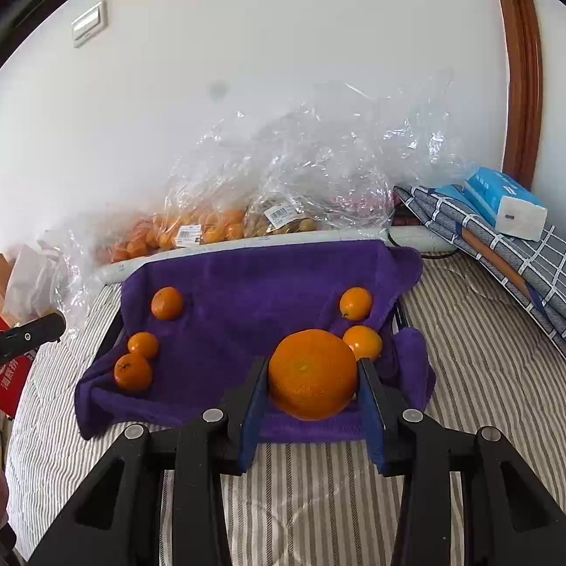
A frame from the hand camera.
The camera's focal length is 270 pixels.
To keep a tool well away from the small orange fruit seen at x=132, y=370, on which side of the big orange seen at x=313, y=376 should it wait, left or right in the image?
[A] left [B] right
B
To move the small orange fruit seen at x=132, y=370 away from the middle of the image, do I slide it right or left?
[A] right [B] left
B
